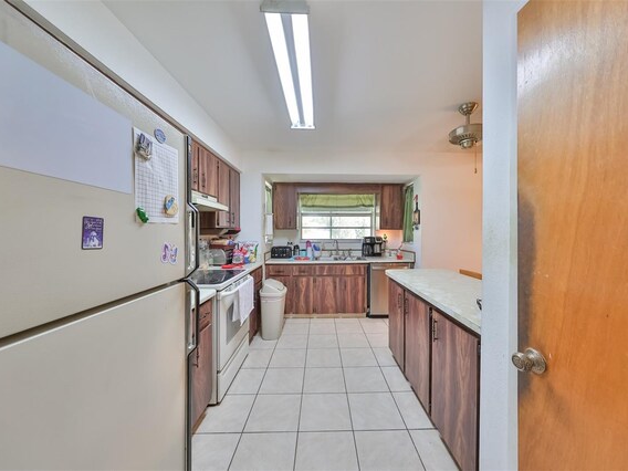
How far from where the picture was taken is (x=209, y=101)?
222cm

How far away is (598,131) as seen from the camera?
500 millimetres

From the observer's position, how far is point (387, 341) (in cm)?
283

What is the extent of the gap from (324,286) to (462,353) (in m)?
2.61

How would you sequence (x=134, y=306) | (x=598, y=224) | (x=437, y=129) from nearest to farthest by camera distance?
1. (x=598, y=224)
2. (x=134, y=306)
3. (x=437, y=129)

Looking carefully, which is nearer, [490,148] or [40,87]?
[40,87]

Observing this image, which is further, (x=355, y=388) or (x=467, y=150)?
(x=467, y=150)

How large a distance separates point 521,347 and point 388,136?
106 inches

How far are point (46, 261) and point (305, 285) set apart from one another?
326 cm

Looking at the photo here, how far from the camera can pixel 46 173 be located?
21.0 inches

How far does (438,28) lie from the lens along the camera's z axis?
135 centimetres

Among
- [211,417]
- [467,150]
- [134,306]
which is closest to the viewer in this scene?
[134,306]

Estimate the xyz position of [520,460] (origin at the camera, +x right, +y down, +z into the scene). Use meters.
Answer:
(0.66, 0.72, 0.72)

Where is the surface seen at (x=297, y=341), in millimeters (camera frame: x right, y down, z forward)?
(-171, 1267, 2918)

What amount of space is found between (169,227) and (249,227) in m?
2.64

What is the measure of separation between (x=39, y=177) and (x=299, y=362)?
2396mm

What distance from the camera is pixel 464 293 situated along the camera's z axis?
5.00 ft

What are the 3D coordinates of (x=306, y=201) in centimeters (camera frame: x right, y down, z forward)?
(-10, -61, 437)

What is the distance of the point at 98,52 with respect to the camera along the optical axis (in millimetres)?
1300

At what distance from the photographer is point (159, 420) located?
2.91 ft

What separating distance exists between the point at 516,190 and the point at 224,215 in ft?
9.30

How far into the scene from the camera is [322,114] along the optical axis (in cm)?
239

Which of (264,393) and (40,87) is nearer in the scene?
(40,87)
